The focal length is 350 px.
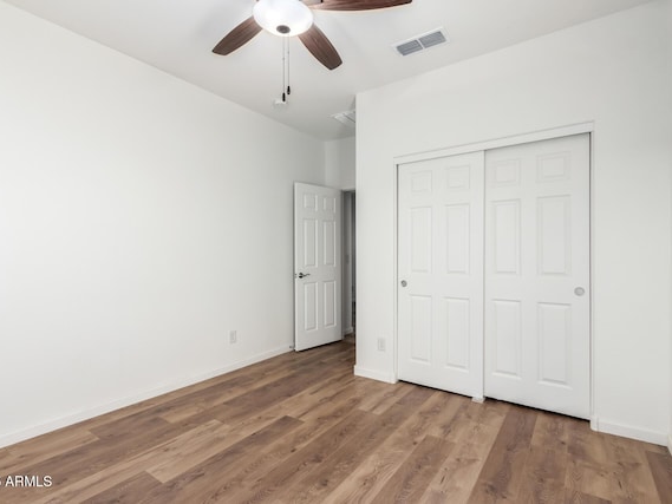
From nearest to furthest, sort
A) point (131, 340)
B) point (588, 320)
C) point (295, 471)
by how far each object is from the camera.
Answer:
point (295, 471) → point (588, 320) → point (131, 340)

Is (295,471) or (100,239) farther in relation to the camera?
(100,239)

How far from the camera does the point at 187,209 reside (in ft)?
11.0

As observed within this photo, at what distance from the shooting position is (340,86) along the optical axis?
3373 millimetres

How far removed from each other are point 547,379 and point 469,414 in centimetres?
64

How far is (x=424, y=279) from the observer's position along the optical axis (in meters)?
3.17

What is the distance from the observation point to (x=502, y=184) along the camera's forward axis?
2783mm

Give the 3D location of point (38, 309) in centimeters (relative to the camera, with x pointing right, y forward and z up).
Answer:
(-200, 245, -39)

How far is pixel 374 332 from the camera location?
3.42 m

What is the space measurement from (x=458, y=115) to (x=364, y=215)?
3.98ft

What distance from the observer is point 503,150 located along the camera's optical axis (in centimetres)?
278

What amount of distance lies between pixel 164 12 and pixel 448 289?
9.59 ft

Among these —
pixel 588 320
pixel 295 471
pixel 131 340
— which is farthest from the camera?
pixel 131 340

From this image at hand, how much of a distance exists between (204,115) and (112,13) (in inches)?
44.5

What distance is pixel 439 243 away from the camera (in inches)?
121

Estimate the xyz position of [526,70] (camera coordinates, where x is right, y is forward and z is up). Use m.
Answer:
(1.44, 2.63, 1.37)

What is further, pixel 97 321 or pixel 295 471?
pixel 97 321

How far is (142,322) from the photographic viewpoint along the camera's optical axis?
3013 mm

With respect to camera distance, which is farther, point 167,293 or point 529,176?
point 167,293

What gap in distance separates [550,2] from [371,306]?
8.71 feet

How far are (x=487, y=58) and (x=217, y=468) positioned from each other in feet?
11.3

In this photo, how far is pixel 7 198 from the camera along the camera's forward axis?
2320 mm

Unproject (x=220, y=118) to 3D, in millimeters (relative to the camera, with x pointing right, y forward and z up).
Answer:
(-1169, 3629, 1356)
